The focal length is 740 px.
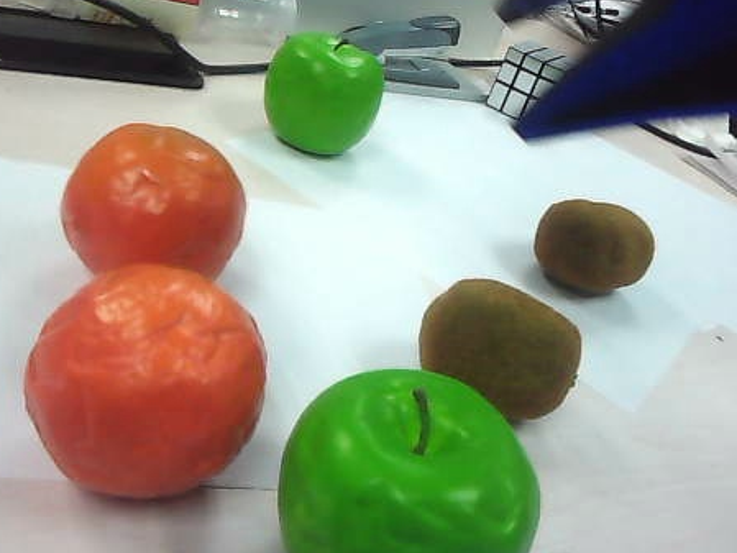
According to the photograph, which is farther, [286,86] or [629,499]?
[286,86]

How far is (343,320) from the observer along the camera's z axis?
0.371 m

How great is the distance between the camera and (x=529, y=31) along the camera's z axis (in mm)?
1022

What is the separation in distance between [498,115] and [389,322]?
0.379 meters

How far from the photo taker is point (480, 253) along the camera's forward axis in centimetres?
47.0

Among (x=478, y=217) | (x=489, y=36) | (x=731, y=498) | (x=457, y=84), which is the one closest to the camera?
(x=731, y=498)

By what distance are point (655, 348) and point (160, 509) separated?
0.303 m

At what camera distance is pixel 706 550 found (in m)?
0.320

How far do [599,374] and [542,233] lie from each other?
96 mm

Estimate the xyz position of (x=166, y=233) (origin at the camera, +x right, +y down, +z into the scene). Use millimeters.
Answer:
(-81, -17, 297)

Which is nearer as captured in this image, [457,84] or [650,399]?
[650,399]

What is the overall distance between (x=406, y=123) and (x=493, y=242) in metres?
0.171

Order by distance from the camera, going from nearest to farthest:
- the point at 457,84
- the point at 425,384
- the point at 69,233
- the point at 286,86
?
the point at 425,384 < the point at 69,233 < the point at 286,86 < the point at 457,84

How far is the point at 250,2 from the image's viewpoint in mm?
638

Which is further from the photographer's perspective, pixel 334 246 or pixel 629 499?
pixel 334 246

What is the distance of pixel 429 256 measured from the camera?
44.7 cm

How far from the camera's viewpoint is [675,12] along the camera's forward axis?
8.07 inches

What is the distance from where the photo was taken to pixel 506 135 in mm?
659

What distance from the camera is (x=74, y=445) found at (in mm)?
227

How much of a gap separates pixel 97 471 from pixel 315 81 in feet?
1.013

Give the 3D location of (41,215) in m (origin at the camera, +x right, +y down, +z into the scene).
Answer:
(-0.162, -0.030, 0.363)

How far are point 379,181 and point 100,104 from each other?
0.630ft

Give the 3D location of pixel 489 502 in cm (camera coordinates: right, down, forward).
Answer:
(3.4, 6.4, 21.2)
